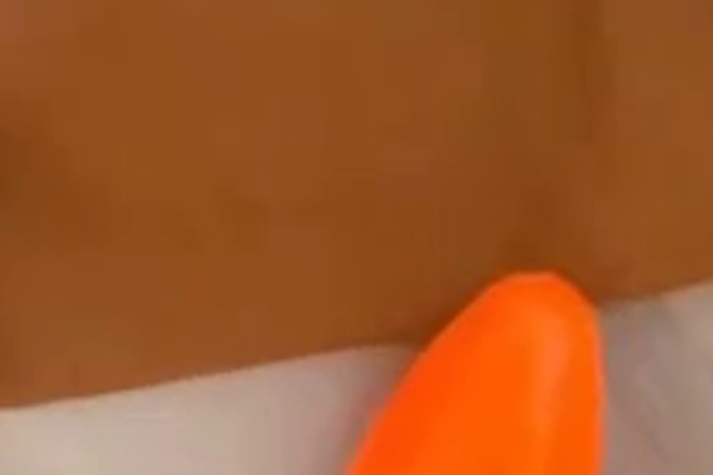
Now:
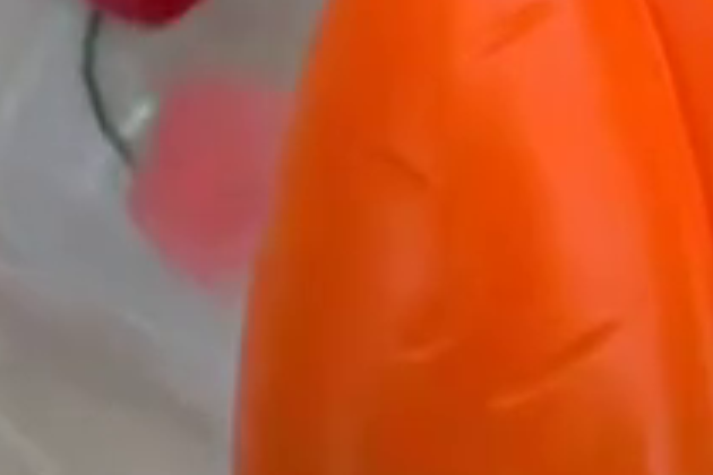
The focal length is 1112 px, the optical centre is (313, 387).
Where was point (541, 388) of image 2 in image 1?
moved
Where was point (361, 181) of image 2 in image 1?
moved
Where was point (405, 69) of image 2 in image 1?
moved
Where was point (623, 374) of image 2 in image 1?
moved
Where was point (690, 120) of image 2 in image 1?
moved
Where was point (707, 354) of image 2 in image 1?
moved
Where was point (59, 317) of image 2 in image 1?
out of view
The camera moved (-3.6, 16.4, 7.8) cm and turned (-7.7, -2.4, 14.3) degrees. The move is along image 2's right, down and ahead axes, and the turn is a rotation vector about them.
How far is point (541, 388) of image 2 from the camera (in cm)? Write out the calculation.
Same point in image 1: it moved, so can't triangulate
Estimated depth ≈ 6.4 cm
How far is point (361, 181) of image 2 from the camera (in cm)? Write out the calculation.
Same point in image 1: it moved, so can't triangulate
Estimated depth ≈ 6.5 cm
